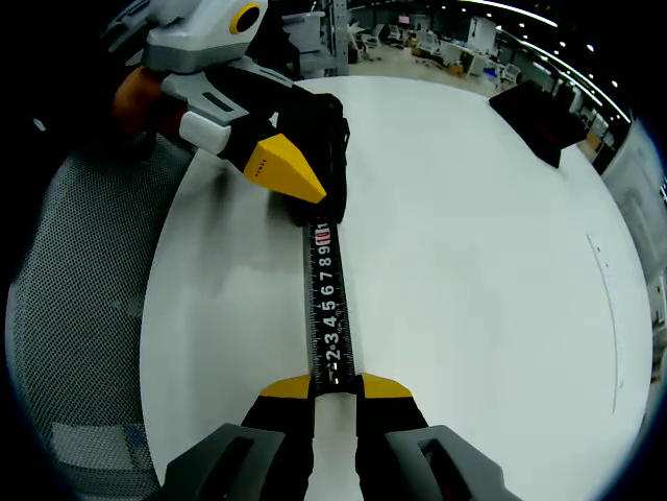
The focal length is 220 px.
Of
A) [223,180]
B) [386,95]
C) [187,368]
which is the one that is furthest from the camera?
[386,95]

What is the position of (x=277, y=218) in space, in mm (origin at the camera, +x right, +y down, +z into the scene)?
(-50, -39, 182)

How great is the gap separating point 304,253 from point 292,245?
0.050ft

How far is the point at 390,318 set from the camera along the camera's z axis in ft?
0.459

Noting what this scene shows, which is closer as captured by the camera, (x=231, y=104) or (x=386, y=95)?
(x=231, y=104)

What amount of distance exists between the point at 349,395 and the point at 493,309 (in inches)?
4.77

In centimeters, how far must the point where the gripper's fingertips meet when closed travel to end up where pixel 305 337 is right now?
3.0

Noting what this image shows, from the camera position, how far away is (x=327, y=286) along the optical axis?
12.7 centimetres

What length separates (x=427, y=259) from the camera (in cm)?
15.7

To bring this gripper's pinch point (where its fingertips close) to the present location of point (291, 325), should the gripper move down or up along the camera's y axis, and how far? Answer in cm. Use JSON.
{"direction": "up", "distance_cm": 2.2}

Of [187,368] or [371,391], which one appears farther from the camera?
[187,368]

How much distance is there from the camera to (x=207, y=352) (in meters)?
0.133

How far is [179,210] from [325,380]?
23.5 centimetres

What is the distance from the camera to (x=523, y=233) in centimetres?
16.2

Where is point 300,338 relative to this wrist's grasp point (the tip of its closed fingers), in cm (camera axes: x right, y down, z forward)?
(-2.7, -1.4, 1.1)

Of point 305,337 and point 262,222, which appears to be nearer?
point 305,337

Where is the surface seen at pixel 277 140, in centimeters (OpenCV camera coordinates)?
(-3.6, -7.6, 11.6)

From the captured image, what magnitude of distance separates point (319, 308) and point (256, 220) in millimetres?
105

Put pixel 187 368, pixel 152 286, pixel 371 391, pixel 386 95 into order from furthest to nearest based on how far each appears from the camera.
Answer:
pixel 386 95 → pixel 152 286 → pixel 187 368 → pixel 371 391

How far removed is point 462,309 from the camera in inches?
5.43

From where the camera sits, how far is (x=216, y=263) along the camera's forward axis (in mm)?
166

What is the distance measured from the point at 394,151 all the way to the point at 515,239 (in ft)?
0.523

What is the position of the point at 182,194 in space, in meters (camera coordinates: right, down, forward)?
(-0.190, -0.086, 0.215)

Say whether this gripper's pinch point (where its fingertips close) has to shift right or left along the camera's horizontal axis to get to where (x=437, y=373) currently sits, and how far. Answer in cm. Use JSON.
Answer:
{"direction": "right", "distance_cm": 6.2}

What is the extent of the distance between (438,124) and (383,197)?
0.194 metres

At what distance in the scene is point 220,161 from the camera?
23.8 centimetres

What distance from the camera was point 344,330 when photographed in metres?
0.115
